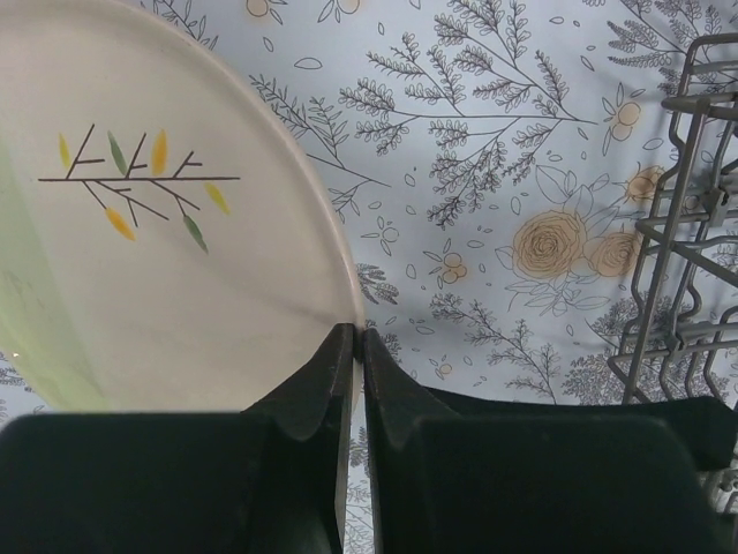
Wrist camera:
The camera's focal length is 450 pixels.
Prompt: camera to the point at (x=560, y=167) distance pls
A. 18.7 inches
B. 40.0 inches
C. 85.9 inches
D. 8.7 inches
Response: D

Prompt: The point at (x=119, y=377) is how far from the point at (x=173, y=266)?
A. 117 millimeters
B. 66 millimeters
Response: B

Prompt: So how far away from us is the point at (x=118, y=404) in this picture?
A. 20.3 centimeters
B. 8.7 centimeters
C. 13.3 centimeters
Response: A

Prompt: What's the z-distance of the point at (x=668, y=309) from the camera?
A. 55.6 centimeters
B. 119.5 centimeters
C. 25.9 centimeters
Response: C

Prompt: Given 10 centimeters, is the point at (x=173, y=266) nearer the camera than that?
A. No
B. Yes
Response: A

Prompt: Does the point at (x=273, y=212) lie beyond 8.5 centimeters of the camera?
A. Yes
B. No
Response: A

